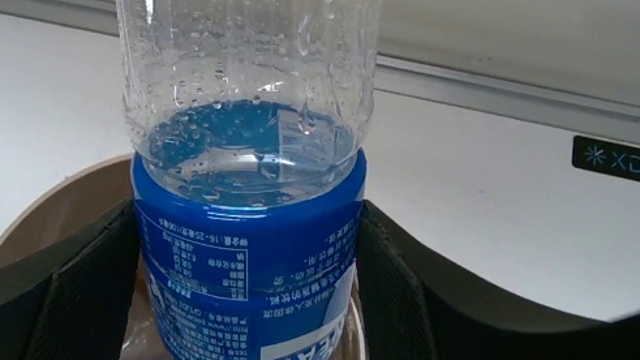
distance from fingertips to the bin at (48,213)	14.7 cm
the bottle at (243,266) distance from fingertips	3.1 cm
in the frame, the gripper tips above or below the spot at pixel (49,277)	above
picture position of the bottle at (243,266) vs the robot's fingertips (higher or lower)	lower
